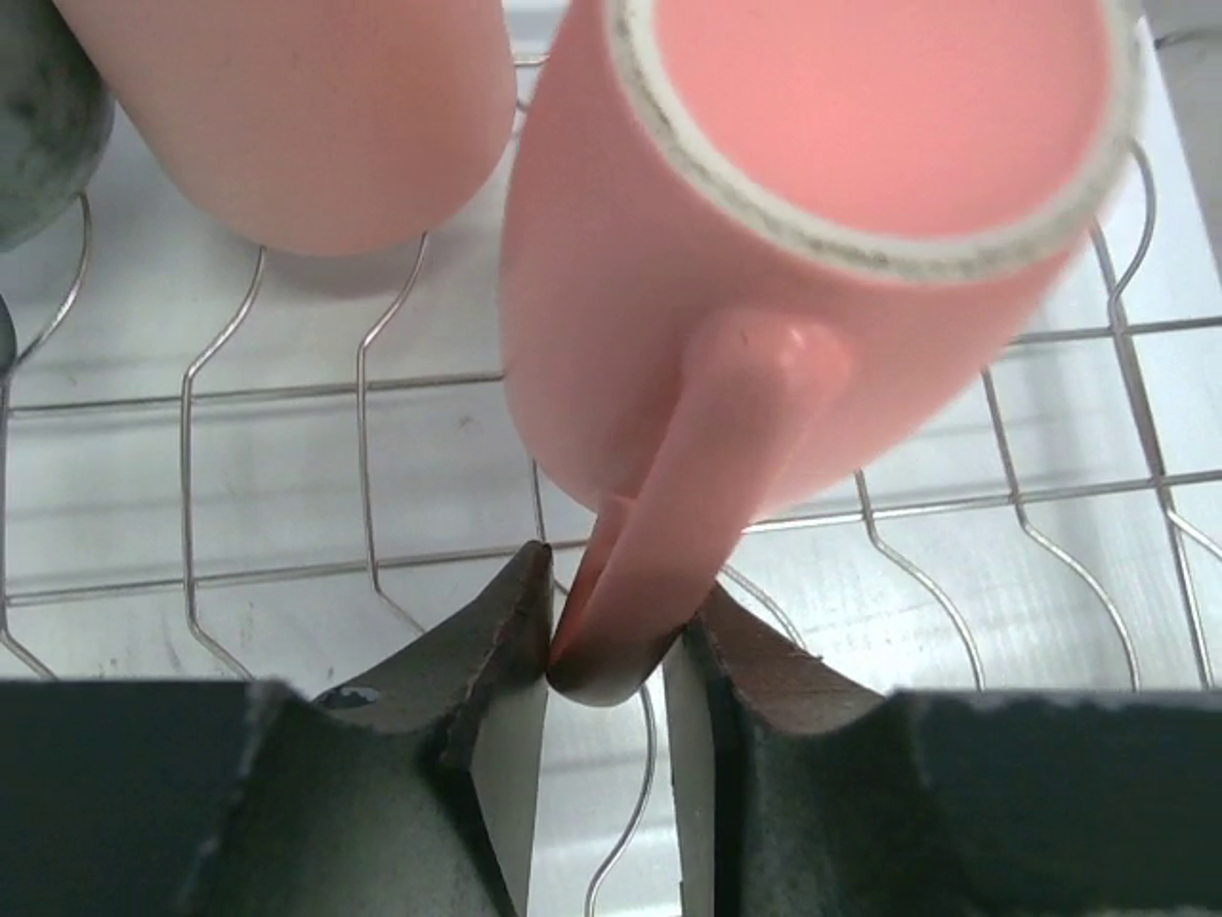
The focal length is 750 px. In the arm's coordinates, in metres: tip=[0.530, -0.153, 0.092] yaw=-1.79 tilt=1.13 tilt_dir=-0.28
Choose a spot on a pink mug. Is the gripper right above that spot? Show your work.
Pink mug: pixel (791, 211)
Going straight down, the gripper lands at: (612, 556)
Offset right in the image ≈ 0.005 m
Offset up in the image ≈ 0.019 m
Image right, in the arm's axes = (cos(yaw), sin(yaw)) = (cos(-1.79), sin(-1.79)) = (-0.217, -0.976)
Image up, in the arm's axes = (-sin(yaw), cos(yaw)) = (0.976, -0.217)
Move = offset right × image right + offset up × image up = 0.005 × (-0.217, -0.976) + 0.019 × (0.976, -0.217) = (0.017, -0.009) m
Target = tip + move = (0.530, -0.153) + (0.017, -0.009) = (0.547, -0.162) m
Distance to move = √(0.017² + (-0.009)²) = 0.019 m
Lined up (within 0.02 m)? 0.019 < 0.02, so yes
